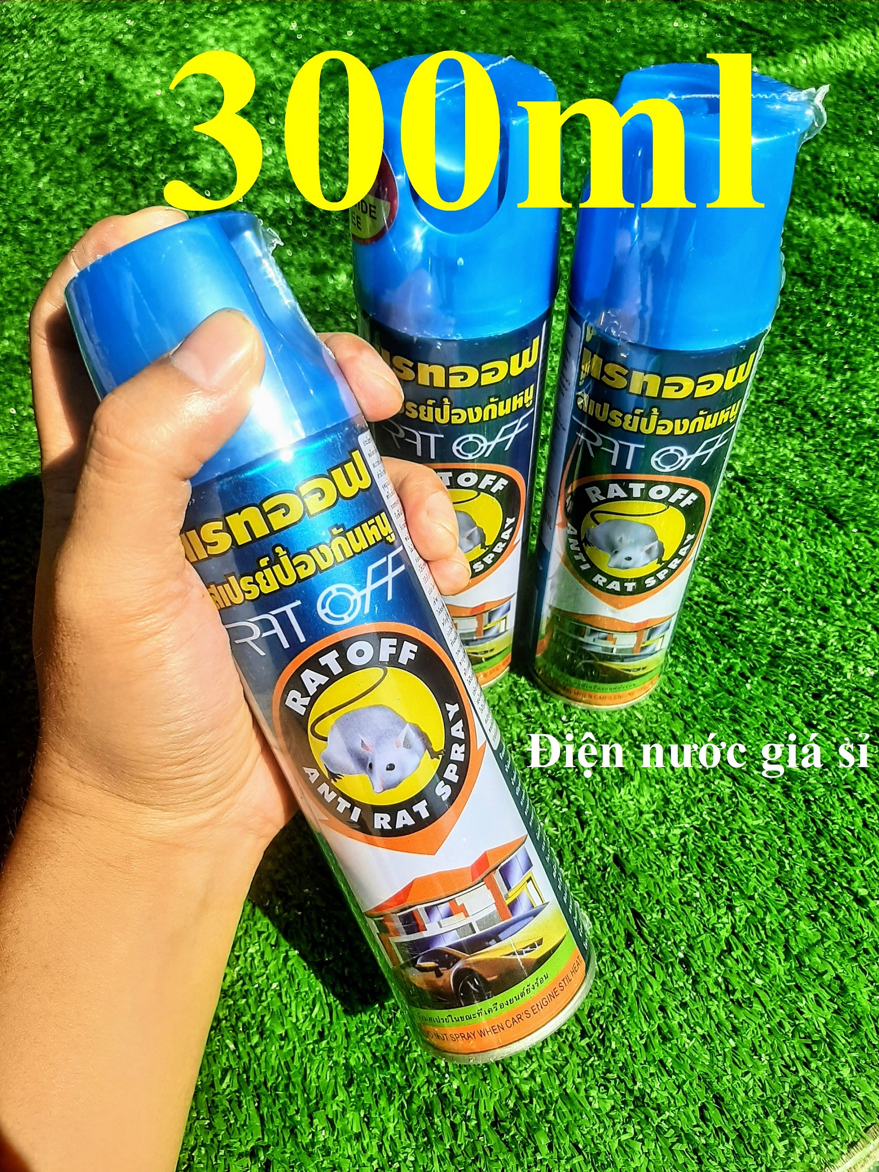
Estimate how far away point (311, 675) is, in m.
0.20
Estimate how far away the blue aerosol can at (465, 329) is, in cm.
28.2
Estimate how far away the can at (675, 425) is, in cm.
28.0
